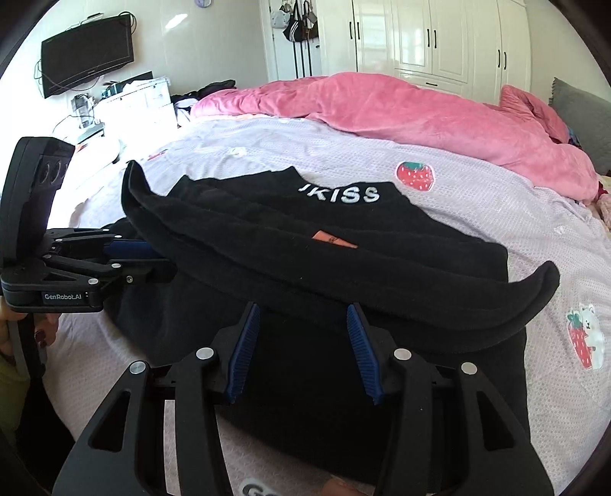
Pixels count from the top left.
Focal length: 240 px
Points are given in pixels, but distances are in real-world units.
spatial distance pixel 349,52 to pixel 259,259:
107.1 inches.
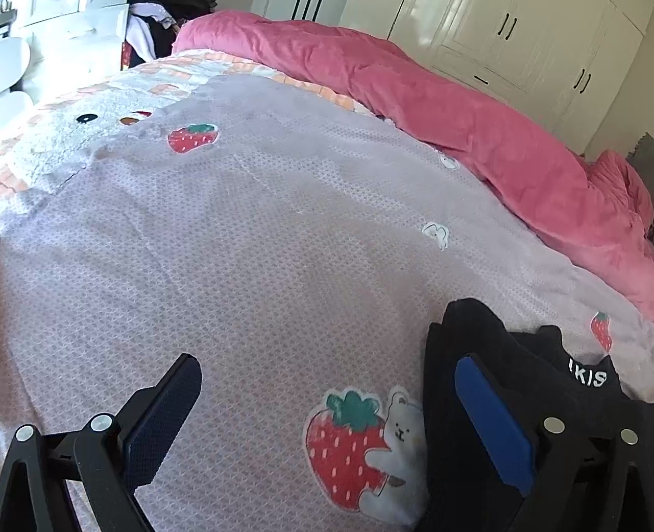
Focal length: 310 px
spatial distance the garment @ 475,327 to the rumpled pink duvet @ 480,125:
17.2 inches.
